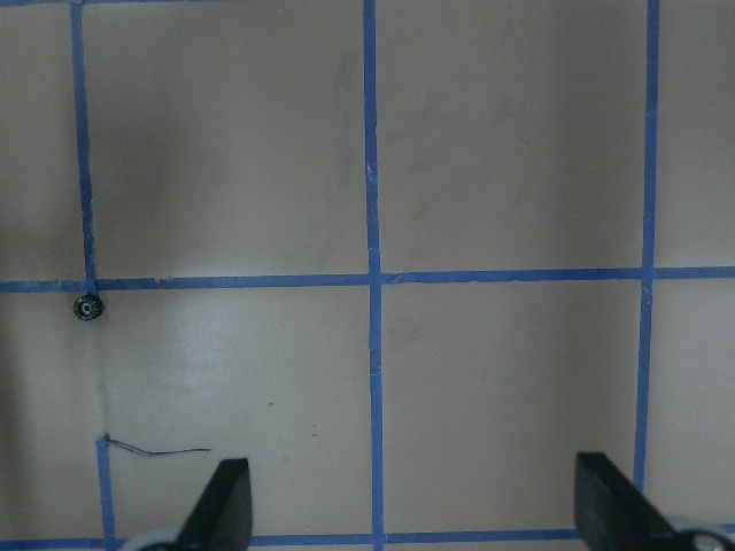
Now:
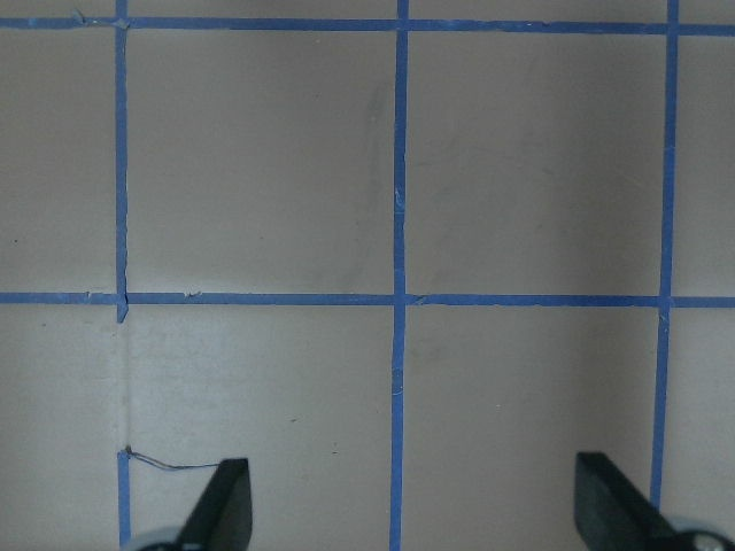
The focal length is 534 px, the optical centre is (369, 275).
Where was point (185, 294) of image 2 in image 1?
[156, 279]
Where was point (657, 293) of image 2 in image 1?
[639, 264]
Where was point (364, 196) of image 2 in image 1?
[335, 173]
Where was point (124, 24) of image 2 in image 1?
[79, 0]
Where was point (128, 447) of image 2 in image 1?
[106, 434]
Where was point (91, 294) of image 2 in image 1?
[60, 282]
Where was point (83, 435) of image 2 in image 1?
[60, 424]
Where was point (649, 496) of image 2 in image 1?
[633, 470]
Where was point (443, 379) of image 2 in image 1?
[422, 358]
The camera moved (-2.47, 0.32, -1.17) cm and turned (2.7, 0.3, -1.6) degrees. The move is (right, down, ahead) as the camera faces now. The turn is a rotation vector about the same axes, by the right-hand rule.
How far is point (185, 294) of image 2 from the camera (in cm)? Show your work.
Same point in image 1: (156, 279)
Lens distortion: small
Without the rotation = (156, 279) rotated by (-2.7, -0.3, 1.6) degrees = (152, 298)
Disparity in x = 152 - 185 = -33 px
Pixels from centre = 152 - 369 = -217 px
Depth = (focal length × move right - pixels from centre × move ahead) / disparity = (534 × (-2.47) - (-217) × (-1.17)) / (-33) = (-1318.98 - 253.89) / (-33) = -1572.87 / (-33) = 47.7 cm
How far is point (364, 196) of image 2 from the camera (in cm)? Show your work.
Same point in image 1: (335, 173)
Lens distortion: small
Without the rotation = (335, 173) rotated by (-2.7, -0.3, 1.6) degrees = (335, 198)
Disparity in x = 335 - 364 = -29 px
Pixels from centre = 335 - 369 = -34 px
Depth = (focal length × move right - pixels from centre × move ahead) / disparity = (534 × (-2.47) - (-34) × (-1.17)) / (-29) = (-1318.98 - 39.78) / (-29) = -1358.76 / (-29) = 46.9 cm
